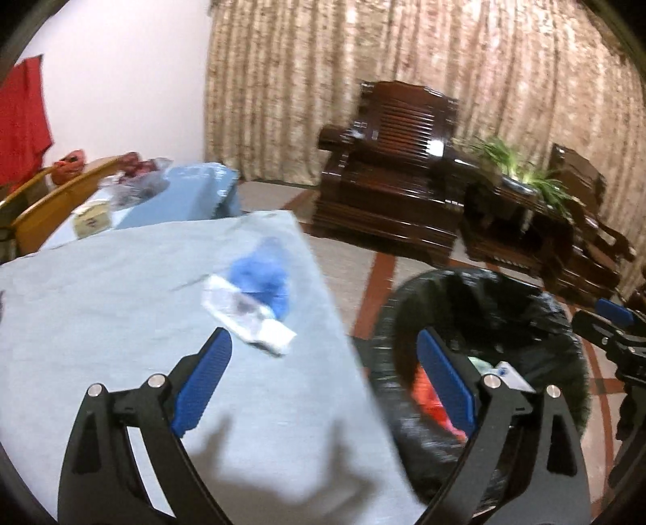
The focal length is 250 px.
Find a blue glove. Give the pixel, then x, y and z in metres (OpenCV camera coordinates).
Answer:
[262, 274], at (-0.066, 0.010, 0.257)

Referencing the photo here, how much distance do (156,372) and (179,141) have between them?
2.328 metres

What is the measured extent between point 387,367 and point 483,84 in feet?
6.675

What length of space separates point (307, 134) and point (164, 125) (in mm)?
1291

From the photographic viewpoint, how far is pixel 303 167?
209.7cm

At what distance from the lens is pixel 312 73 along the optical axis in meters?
1.596

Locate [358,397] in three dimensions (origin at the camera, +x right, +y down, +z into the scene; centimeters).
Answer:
(3.0, 12.0, 20.2)

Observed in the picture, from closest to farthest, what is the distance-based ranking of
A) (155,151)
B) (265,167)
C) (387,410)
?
(387,410)
(155,151)
(265,167)

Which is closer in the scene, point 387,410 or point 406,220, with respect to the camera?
point 387,410

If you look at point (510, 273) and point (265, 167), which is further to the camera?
point (265, 167)

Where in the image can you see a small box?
(91, 219)

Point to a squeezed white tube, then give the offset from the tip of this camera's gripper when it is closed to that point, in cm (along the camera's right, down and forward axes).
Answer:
(250,319), offset (-8.4, 2.7, 13.9)

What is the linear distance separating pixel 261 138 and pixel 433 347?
2.333 metres

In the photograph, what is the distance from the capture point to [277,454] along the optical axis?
0.542ft

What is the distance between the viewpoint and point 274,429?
18.5cm

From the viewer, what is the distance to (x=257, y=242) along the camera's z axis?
16.56 inches

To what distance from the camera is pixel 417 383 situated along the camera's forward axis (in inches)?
11.99

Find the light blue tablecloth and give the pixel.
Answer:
(101, 314)

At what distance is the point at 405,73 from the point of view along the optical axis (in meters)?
1.343

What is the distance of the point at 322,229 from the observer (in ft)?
4.684

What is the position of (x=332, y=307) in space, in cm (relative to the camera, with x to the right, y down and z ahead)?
(0.8, 5.0, 29.3)
